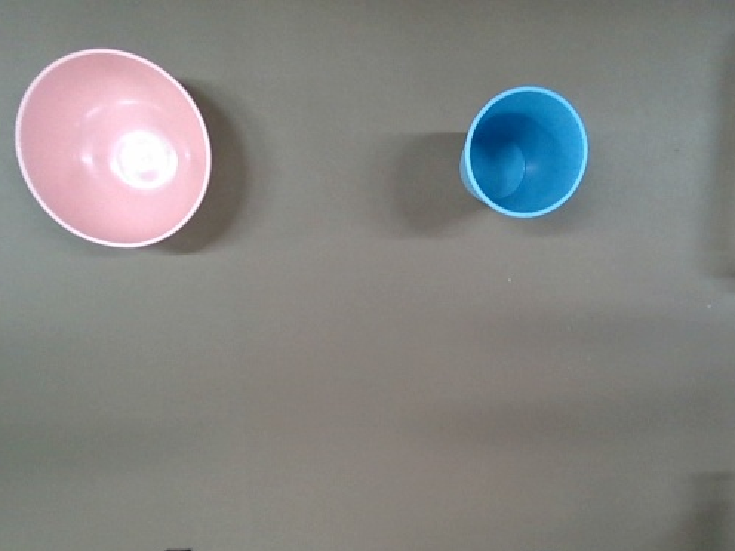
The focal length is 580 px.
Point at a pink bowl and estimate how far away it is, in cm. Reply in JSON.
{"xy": [113, 147], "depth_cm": 45.2}
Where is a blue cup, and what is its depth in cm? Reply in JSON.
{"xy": [525, 154], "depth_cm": 47.5}
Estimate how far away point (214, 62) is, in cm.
45.0
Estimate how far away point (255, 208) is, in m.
0.478
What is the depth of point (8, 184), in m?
0.460
